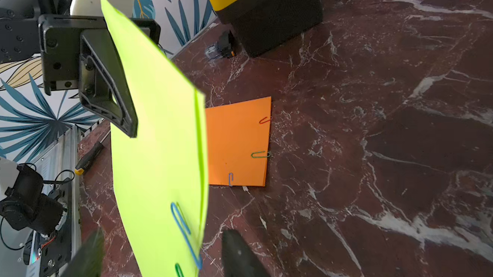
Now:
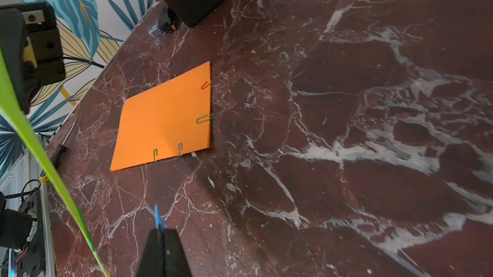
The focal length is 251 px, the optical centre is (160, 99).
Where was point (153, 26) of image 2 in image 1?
[211, 48]
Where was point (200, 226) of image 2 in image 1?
hidden
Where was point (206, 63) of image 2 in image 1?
[267, 98]
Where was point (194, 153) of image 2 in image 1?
[246, 187]
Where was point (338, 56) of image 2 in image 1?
[425, 126]
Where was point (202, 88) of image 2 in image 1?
[260, 123]
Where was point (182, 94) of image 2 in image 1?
[237, 123]
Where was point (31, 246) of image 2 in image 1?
[58, 235]
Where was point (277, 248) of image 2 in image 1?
out of view
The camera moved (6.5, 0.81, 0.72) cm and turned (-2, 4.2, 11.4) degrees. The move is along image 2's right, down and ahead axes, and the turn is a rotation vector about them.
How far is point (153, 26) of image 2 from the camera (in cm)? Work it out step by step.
Match in image 1: (211, 48)
Lens distortion: small, but non-square pixels can throw off triangulation
Depth ≈ 57.8 cm
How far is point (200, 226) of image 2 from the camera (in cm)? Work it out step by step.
Match in image 1: hidden, so can't triangulate
Depth ≈ 30.3 cm
